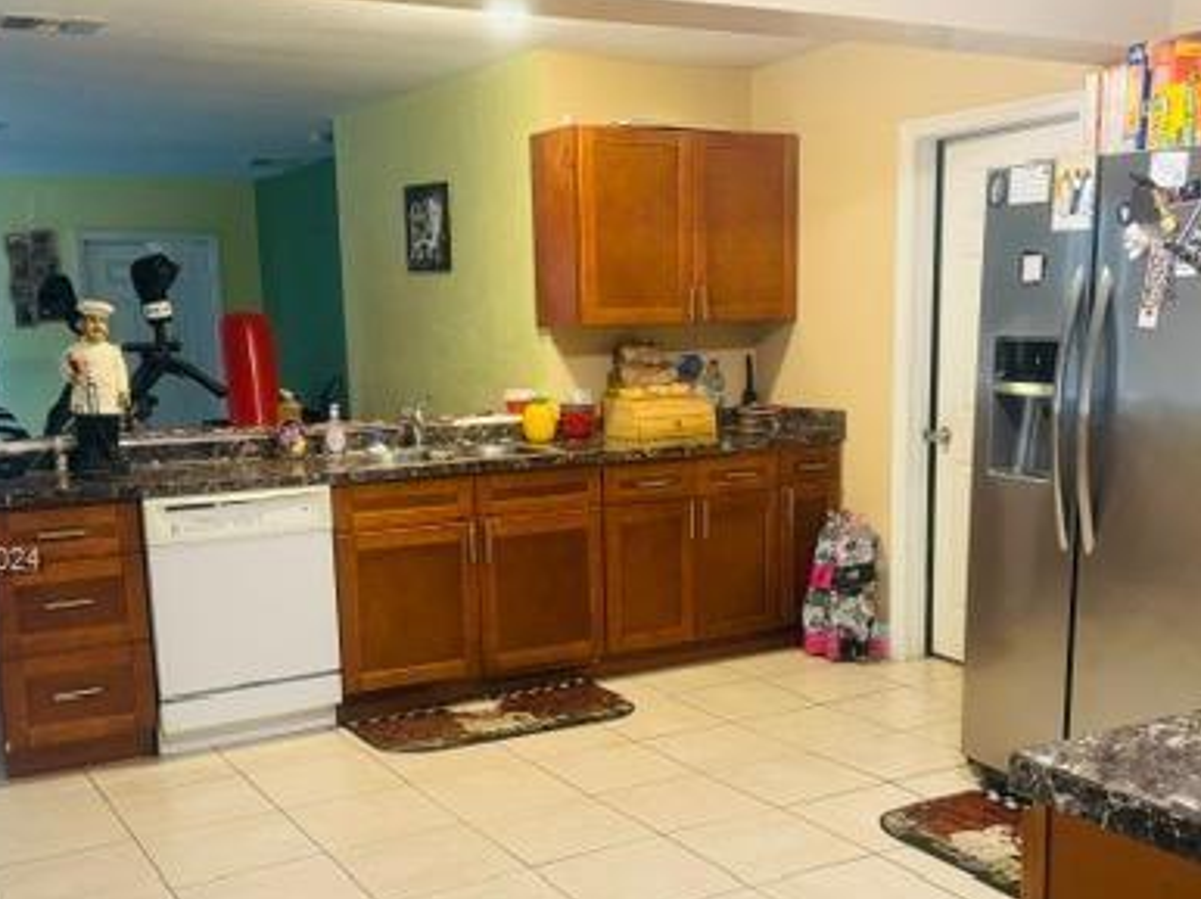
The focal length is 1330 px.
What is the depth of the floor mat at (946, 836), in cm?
340.3
